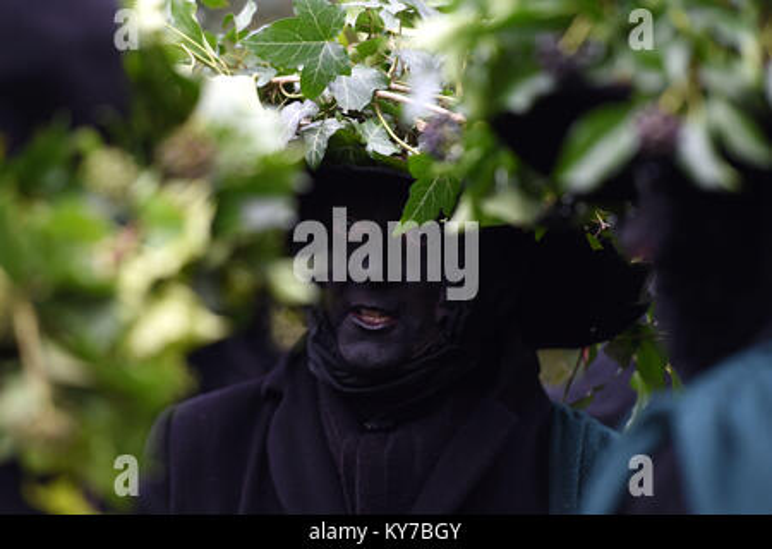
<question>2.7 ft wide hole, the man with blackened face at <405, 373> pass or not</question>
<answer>yes</answer>
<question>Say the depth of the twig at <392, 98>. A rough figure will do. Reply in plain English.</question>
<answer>6 ft, roughly.</answer>
